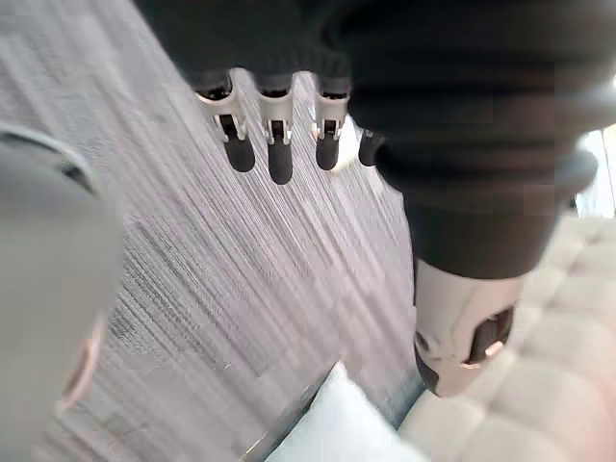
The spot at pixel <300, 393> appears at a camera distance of 28 in.
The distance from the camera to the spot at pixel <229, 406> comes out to 24 in.
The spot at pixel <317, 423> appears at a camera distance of 25 in.
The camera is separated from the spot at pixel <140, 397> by 20 in.
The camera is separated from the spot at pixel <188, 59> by 3 in.
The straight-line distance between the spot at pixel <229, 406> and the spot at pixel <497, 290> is 27 in.
